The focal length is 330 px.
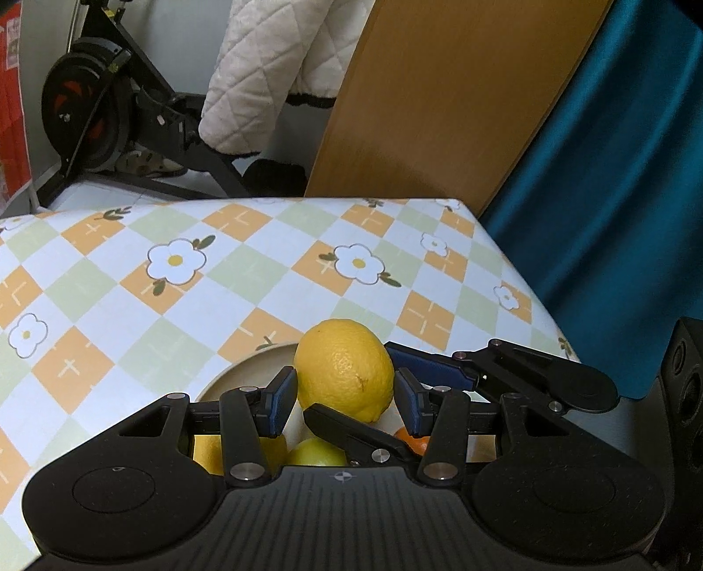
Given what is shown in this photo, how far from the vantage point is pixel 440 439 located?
7.3cm

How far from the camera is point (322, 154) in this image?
51.4 cm

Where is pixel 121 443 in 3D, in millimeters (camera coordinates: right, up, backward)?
(-53, -35, -60)

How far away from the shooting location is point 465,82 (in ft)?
1.258

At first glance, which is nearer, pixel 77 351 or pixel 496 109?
pixel 77 351

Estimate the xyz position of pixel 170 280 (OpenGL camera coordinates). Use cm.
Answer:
(-14.8, 1.5, -25.5)

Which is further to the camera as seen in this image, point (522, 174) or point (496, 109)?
point (522, 174)

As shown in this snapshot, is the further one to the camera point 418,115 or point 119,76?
point 119,76

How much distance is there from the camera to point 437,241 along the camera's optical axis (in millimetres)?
415

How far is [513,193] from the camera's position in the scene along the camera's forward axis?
494 mm

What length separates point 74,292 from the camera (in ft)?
0.694

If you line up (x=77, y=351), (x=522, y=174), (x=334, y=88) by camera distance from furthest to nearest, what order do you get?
(x=334, y=88)
(x=522, y=174)
(x=77, y=351)

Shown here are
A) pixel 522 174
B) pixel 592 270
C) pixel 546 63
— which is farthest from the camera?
pixel 522 174

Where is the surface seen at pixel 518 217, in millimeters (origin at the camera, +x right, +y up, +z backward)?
(309, 141, -509)

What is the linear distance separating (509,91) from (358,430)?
50.8 centimetres

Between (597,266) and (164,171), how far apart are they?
133.2 centimetres

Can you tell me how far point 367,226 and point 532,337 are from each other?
0.248 m

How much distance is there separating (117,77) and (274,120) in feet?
1.874

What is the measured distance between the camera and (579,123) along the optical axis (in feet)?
1.172

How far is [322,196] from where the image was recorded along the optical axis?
574mm

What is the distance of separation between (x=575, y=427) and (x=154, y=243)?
328 millimetres

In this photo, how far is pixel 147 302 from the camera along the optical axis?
0.235 meters

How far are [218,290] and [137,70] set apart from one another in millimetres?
868
